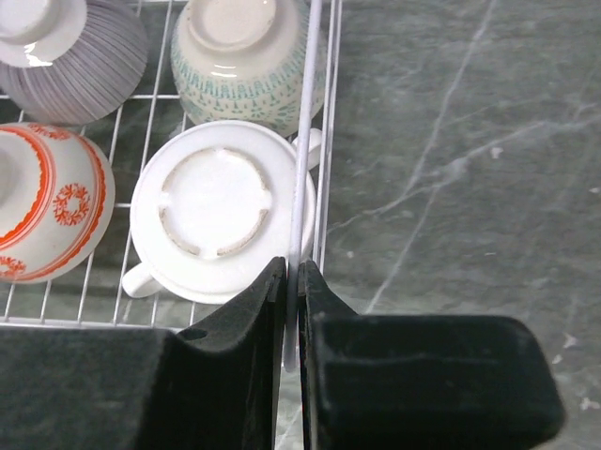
| camera proximity the point at [237, 412] vs the cream bowl seen at [217, 211] | point at [237, 412] |
| depth reading for the point at [203, 24] (centimetres) | 21.5 |
| spatial distance the point at [535, 288] to the point at [203, 24] (centimetres) | 28.5 |
| estimated depth of the point at [535, 288] (centimetres) | 26.6 |
